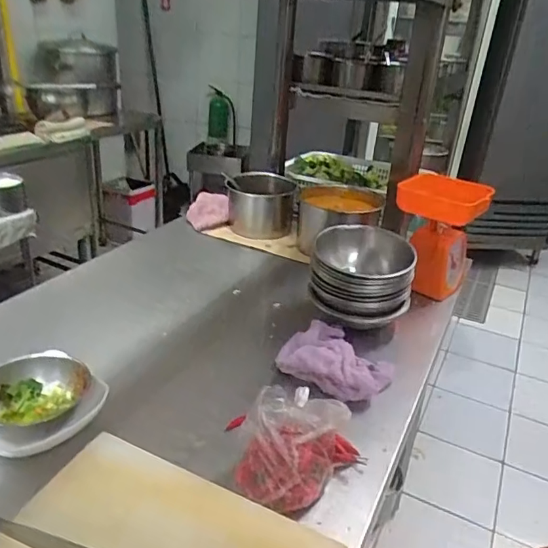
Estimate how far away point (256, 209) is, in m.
1.16
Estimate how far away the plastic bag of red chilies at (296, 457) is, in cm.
56.7
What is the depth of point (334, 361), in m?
0.75
